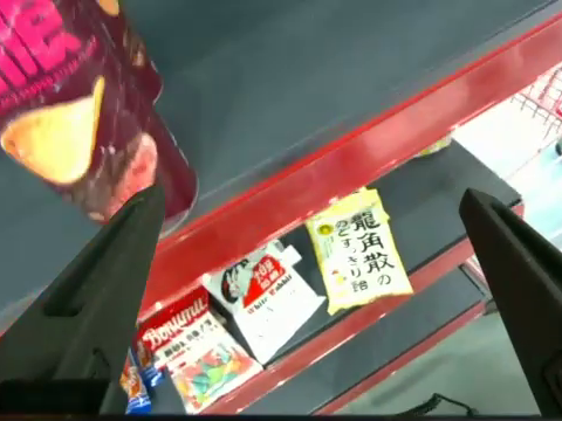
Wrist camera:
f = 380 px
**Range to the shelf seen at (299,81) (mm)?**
277 mm

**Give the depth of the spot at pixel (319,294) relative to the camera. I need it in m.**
0.615 m

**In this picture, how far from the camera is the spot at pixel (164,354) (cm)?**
58.7 cm

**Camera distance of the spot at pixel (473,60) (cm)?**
26.3 cm

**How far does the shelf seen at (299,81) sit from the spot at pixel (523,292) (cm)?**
21.9 cm

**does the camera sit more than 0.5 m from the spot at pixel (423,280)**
yes

